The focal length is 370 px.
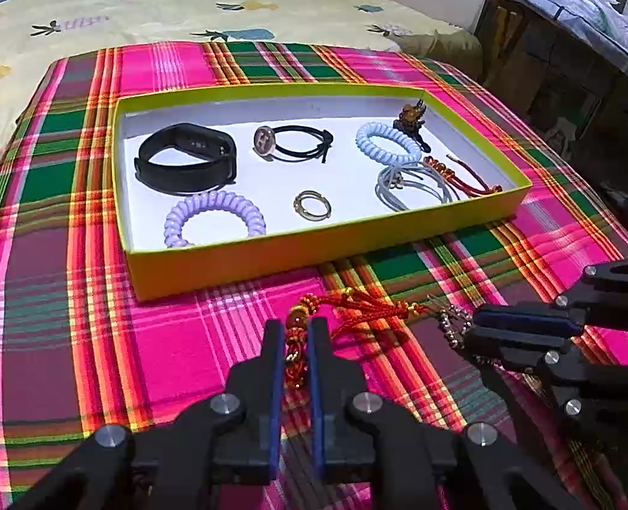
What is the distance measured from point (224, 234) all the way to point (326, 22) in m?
0.882

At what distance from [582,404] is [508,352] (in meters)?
0.048

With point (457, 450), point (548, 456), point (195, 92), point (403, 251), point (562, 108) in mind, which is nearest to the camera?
point (457, 450)

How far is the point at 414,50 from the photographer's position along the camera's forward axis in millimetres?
865

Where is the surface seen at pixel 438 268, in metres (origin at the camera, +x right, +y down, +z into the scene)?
(0.077, 0.009, 0.220)

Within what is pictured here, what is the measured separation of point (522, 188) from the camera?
24.4cm

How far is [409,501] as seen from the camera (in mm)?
54

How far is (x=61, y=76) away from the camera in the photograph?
287 mm

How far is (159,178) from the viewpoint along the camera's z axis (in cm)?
20.2

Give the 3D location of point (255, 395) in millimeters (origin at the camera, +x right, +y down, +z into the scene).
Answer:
(-14, 35, 86)

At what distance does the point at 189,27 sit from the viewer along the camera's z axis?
0.656 meters

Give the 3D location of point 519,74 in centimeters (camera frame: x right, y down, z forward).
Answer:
(75.1, -62.9, 107.8)

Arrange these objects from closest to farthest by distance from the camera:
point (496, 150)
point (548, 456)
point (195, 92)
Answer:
1. point (548, 456)
2. point (195, 92)
3. point (496, 150)

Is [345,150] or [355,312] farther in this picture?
[345,150]

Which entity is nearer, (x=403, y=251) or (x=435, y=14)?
(x=403, y=251)

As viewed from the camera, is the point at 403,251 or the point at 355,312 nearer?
the point at 355,312

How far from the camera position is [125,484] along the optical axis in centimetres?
5.8

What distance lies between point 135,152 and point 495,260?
0.848ft

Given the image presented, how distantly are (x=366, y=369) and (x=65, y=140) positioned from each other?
255 millimetres

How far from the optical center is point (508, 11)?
73.9 cm

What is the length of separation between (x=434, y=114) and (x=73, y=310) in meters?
0.334

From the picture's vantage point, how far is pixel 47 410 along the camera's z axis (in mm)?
114

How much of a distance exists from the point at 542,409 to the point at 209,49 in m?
0.460
